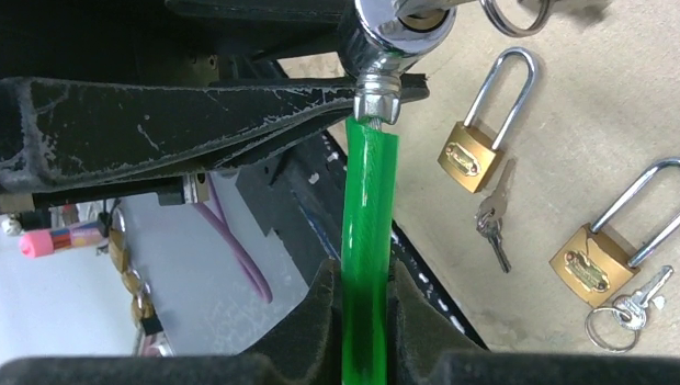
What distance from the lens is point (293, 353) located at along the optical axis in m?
0.077

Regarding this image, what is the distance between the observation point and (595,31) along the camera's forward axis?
198 mm

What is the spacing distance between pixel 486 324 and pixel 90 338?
8.837 feet

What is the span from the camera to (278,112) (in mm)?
136

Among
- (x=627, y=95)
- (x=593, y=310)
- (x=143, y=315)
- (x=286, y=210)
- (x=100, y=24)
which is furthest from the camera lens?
(x=143, y=315)

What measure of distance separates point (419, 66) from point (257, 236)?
0.790 ft

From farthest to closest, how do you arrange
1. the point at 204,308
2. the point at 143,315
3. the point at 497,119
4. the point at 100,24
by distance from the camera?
1. the point at 143,315
2. the point at 204,308
3. the point at 497,119
4. the point at 100,24

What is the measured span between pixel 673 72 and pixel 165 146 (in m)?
0.184

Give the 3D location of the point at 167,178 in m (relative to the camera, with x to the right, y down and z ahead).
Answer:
(-0.058, -0.005, 0.165)

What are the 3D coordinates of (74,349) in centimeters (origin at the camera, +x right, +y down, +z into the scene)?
(-133.8, 79.3, 243.3)

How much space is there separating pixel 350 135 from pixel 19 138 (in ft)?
0.227

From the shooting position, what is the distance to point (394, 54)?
0.326 feet

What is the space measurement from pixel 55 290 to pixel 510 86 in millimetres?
2896

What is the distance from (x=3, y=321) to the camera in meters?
2.408

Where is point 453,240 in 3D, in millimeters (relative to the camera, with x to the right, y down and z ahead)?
(67, 28, 276)

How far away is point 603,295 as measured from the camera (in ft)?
0.658

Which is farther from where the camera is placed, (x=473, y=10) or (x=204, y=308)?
(x=204, y=308)

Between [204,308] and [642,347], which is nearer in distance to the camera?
[642,347]

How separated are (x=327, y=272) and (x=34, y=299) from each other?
291.0 centimetres

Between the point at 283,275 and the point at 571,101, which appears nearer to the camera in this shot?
the point at 571,101

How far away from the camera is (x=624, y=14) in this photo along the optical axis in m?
0.188

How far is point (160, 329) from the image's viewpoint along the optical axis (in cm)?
73.3

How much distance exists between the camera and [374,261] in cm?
11.8
